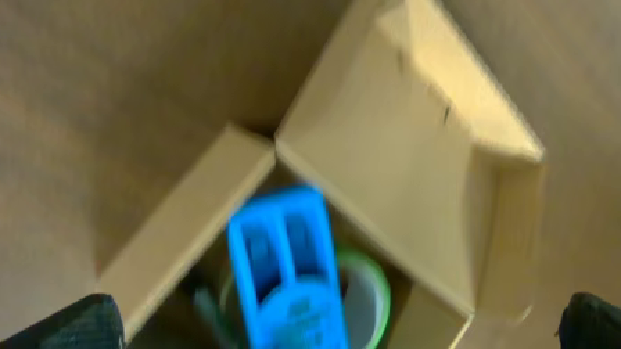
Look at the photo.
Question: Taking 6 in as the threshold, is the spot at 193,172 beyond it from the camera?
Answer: yes

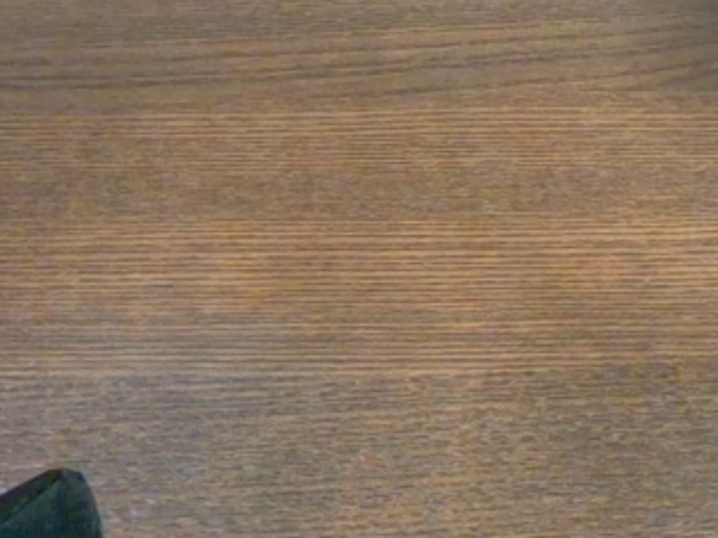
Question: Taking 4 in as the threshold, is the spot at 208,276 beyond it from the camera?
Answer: yes

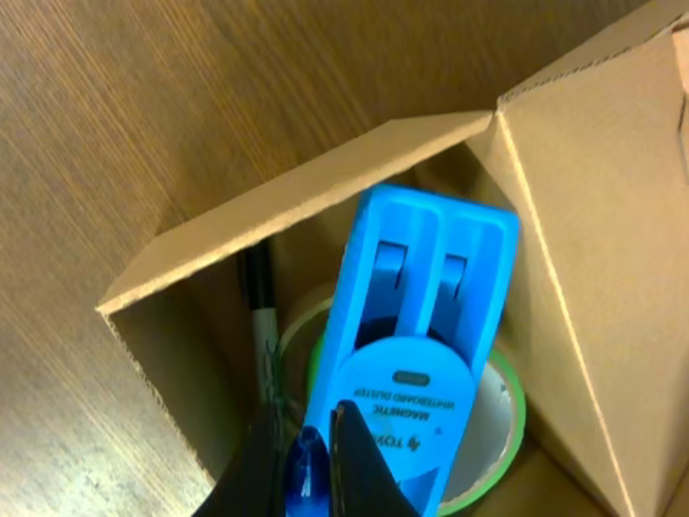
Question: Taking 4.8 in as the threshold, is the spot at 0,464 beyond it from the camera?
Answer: yes

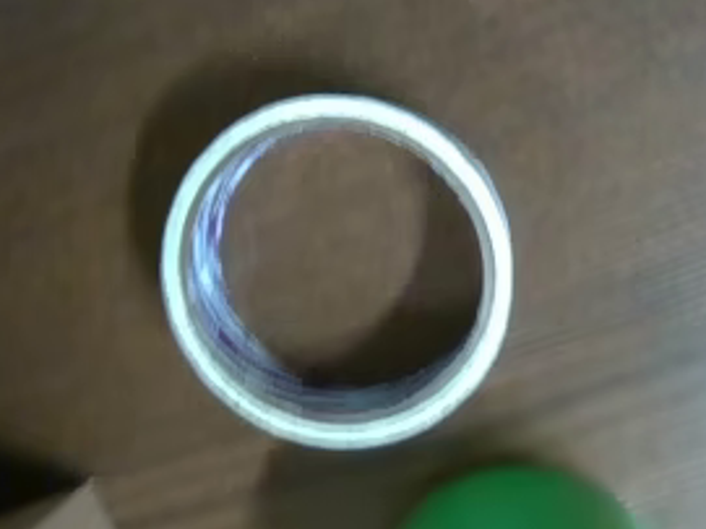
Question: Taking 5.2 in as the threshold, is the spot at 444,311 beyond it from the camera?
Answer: yes

